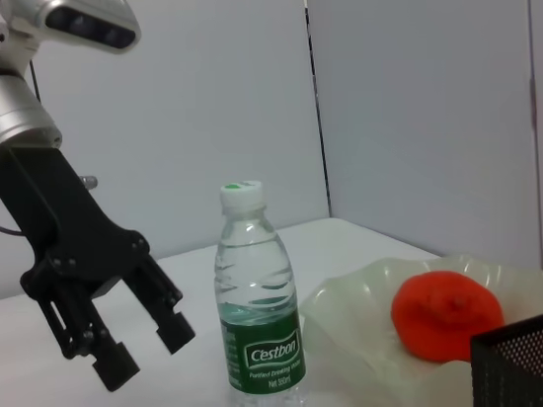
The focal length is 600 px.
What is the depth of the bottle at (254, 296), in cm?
44.2
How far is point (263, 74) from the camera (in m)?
0.906
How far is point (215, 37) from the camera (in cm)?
87.2
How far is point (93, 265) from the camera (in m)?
0.344
